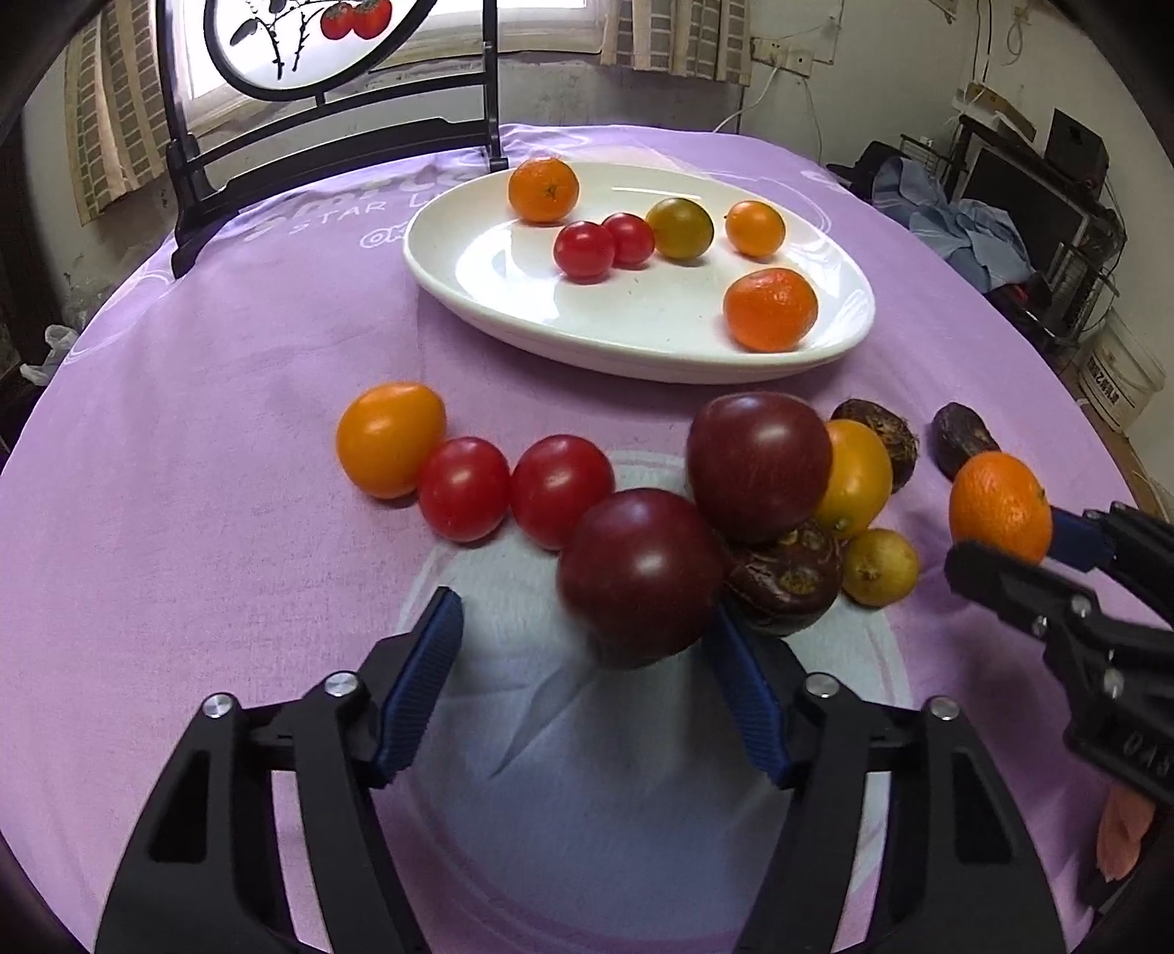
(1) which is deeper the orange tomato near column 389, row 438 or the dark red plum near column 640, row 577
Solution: The orange tomato.
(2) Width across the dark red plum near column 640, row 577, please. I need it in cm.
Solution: 3.6 centimeters.
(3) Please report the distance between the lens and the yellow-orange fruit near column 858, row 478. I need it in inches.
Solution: 4.7 inches.
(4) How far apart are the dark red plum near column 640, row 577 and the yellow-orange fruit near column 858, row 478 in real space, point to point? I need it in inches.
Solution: 3.2 inches.
